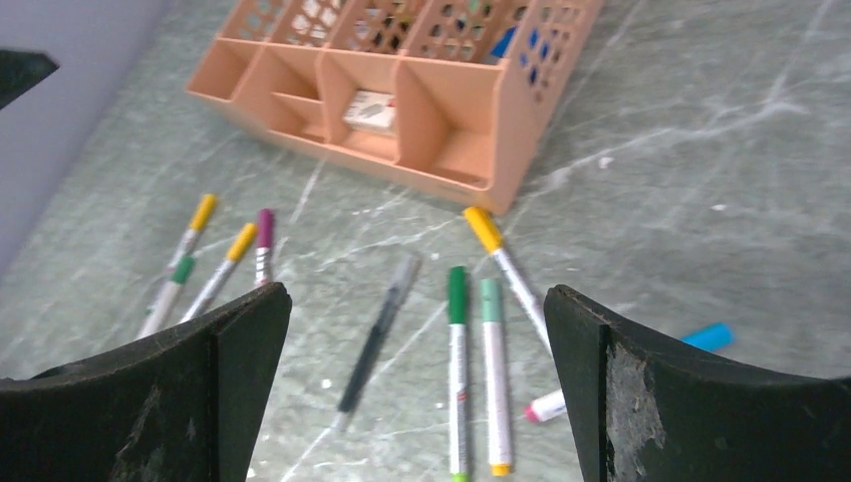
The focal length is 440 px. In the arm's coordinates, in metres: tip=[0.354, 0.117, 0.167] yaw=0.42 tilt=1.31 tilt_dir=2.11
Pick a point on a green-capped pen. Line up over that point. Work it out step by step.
Green-capped pen: pixel (456, 293)
Going straight down, the gripper lands at: (527, 358)
Offset right in the image ≈ -0.044 m
Offset up in the image ≈ 0.046 m
Image right, in the arm's axes = (cos(yaw), sin(yaw)) = (cos(0.42), sin(0.42)) = (0.913, 0.408)
Image up, in the arm's axes = (-sin(yaw), cos(yaw)) = (-0.408, 0.913)
Move = offset right · image right + offset up · image up = -0.044 · (0.913, 0.408) + 0.046 · (-0.408, 0.913) = (-0.059, 0.024) m
New position = tip + move = (0.354, 0.117) + (-0.059, 0.024) = (0.295, 0.141) m
Length of the move = √((-0.059)² + 0.024²) = 0.064 m
Lined up before the move (within 0.02 m)? 0.064 ≥ 0.02, so no
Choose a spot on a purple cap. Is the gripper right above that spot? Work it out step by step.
Purple cap: pixel (264, 216)
Going straight down, the gripper lands at: (527, 358)
Offset right in the image ≈ -0.246 m
Offset up in the image ≈ 0.150 m
Image right, in the arm's axes = (cos(yaw), sin(yaw)) = (cos(0.42), sin(0.42)) = (0.913, 0.408)
Image up, in the arm's axes = (-sin(yaw), cos(yaw)) = (-0.408, 0.913)
Move = offset right · image right + offset up · image up = -0.246 · (0.913, 0.408) + 0.150 · (-0.408, 0.913) = (-0.286, 0.037) m
New position = tip + move = (0.354, 0.117) + (-0.286, 0.037) = (0.068, 0.154) m
Length of the move = √((-0.286)² + 0.037²) = 0.288 m
Lined up (within 0.02 m)? 0.288 ≥ 0.02, so no
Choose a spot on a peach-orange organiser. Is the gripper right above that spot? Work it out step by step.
Peach-orange organiser: pixel (299, 52)
Going straight down, the gripper lands at: (527, 358)
Offset right in the image ≈ -0.152 m
Offset up in the image ≈ 0.252 m
Image right, in the arm's axes = (cos(yaw), sin(yaw)) = (cos(0.42), sin(0.42)) = (0.913, 0.408)
Image up, in the arm's axes = (-sin(yaw), cos(yaw)) = (-0.408, 0.913)
Move = offset right · image right + offset up · image up = -0.152 · (0.913, 0.408) + 0.252 · (-0.408, 0.913) = (-0.242, 0.168) m
New position = tip + move = (0.354, 0.117) + (-0.242, 0.168) = (0.112, 0.285) m
Length of the move = √((-0.242)² + 0.168²) = 0.295 m
Lined up (within 0.02 m)? 0.295 ≥ 0.02, so no
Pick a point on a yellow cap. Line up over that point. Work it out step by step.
Yellow cap: pixel (486, 230)
Going straight down, the gripper lands at: (527, 358)
Offset right in the image ≈ -0.020 m
Offset up in the image ≈ 0.091 m
Image right, in the arm's axes = (cos(yaw), sin(yaw)) = (cos(0.42), sin(0.42)) = (0.913, 0.408)
Image up, in the arm's axes = (-sin(yaw), cos(yaw)) = (-0.408, 0.913)
Move = offset right · image right + offset up · image up = -0.020 · (0.913, 0.408) + 0.091 · (-0.408, 0.913) = (-0.055, 0.075) m
New position = tip + move = (0.354, 0.117) + (-0.055, 0.075) = (0.299, 0.192) m
Length of the move = √((-0.055)² + 0.075²) = 0.093 m
Lined up before the move (within 0.02 m)? 0.093 ≥ 0.02, so no
